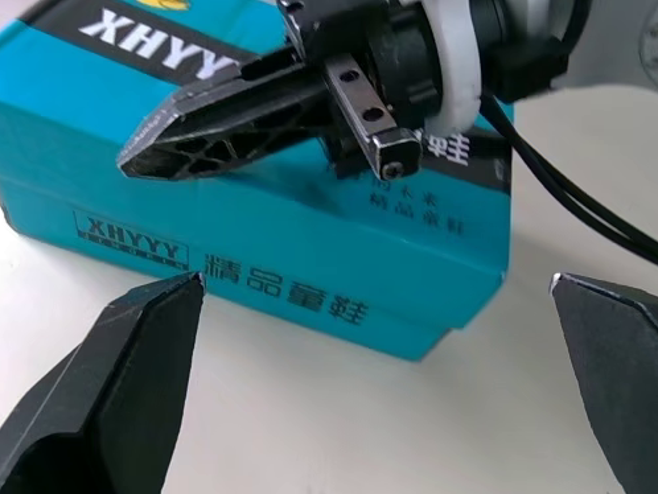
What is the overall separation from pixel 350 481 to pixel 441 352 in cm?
7.7

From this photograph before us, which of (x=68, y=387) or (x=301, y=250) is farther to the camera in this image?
(x=301, y=250)

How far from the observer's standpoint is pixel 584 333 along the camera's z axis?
9.0 centimetres

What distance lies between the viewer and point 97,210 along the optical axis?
201mm

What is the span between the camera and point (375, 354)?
235 millimetres

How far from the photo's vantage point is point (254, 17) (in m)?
0.24

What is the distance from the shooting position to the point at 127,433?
0.216ft

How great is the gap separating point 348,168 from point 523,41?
0.07m

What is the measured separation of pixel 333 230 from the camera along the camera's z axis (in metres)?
0.18

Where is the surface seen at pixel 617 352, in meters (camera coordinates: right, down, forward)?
(0.046, 0.017, 0.080)

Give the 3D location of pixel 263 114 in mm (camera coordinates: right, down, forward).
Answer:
(-20, -41, 160)

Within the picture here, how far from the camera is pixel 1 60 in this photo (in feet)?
0.59

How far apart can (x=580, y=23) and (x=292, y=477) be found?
187 millimetres

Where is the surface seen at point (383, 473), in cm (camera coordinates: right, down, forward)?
(2.2, 9.0, 20.2)

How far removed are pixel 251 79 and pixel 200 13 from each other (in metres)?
0.08

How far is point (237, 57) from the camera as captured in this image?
0.22 metres

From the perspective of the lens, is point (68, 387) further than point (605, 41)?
No

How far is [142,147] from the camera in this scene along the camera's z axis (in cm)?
15.9

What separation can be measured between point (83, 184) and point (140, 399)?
0.468 ft

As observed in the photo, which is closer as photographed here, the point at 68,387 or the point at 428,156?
the point at 68,387

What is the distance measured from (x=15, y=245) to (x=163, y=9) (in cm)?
11.8
